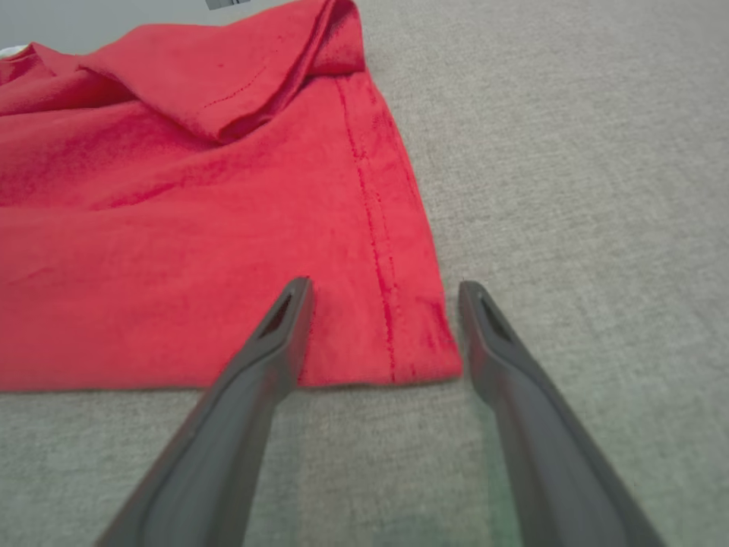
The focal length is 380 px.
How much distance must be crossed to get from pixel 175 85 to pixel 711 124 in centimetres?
20.8

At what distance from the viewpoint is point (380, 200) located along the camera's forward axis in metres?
0.13

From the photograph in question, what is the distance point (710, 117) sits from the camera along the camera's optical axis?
4.95 inches

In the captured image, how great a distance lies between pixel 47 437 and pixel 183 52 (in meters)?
0.15

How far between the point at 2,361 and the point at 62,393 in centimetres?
2.1

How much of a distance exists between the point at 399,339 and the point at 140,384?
0.244ft

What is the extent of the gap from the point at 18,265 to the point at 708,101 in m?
0.25

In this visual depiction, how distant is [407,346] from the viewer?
9.8 cm

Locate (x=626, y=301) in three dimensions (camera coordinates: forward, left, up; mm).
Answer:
(95, -72, -8)

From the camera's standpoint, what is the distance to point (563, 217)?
112 millimetres

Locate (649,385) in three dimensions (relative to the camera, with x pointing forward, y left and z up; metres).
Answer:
(0.084, -0.069, -0.027)

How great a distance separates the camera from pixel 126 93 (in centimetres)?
17.4

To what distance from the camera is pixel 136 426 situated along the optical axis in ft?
0.34

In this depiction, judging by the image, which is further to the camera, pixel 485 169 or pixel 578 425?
pixel 485 169

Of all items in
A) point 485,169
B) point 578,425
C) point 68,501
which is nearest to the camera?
point 578,425

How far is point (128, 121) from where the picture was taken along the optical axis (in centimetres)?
16.0

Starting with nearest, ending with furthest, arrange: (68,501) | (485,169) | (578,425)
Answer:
(578,425)
(68,501)
(485,169)

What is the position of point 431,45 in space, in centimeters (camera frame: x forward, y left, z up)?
(18.3, -3.4, 11.6)

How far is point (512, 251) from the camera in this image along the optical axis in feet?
0.36

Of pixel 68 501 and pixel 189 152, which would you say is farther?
pixel 189 152

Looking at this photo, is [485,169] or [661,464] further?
[485,169]

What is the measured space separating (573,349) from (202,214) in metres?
0.12

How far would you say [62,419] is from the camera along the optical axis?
10.7cm
